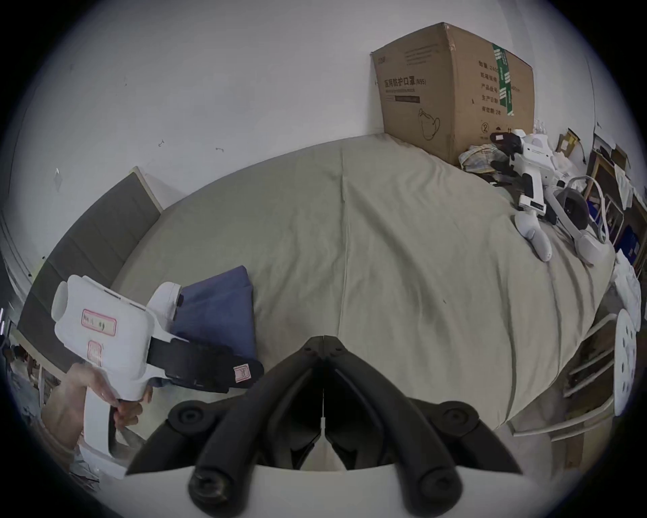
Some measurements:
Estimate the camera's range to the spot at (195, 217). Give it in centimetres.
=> About 62.1cm.
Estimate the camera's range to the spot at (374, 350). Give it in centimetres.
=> About 20.0cm.
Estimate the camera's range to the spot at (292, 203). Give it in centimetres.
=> About 47.2cm.
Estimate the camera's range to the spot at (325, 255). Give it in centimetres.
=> About 31.9cm.
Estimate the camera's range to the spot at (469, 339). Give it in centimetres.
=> About 17.4cm.
